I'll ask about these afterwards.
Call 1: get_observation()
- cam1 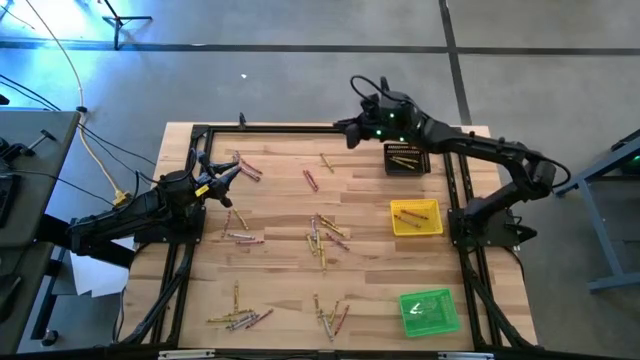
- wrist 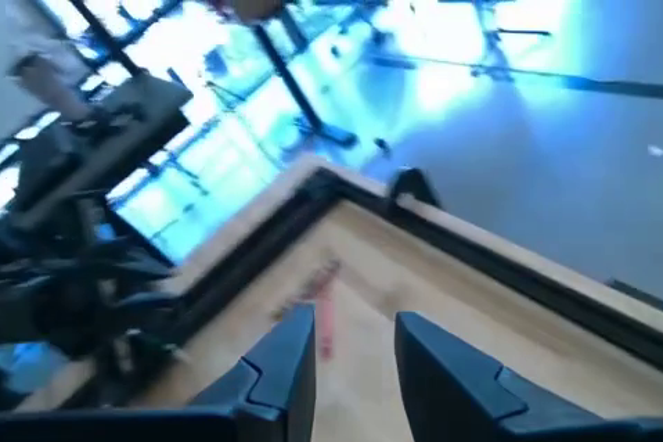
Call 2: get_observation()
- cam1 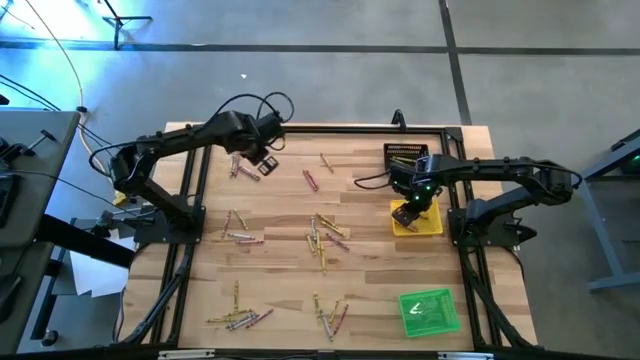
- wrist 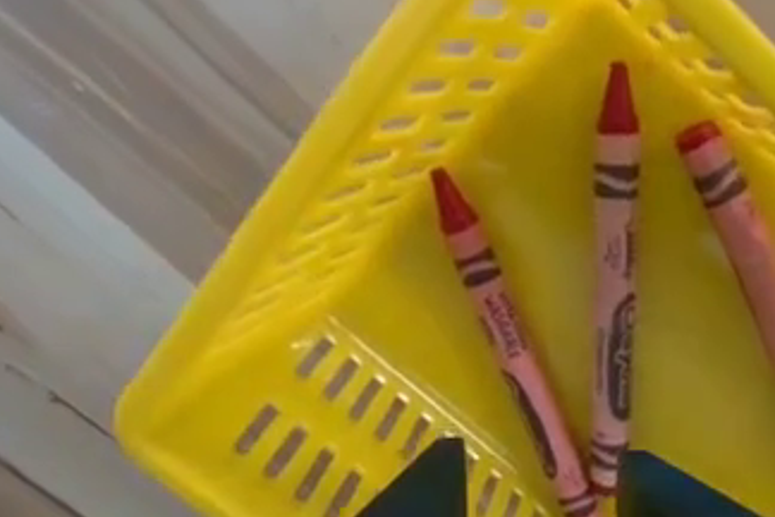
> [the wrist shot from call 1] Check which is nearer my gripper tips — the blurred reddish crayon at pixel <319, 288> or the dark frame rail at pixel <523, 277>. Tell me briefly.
The dark frame rail is the nearer one.
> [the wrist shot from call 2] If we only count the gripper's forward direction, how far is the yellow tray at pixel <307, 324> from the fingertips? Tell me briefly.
About 0.063m.
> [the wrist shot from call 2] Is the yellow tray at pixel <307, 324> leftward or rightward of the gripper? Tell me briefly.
Left, no doubt.
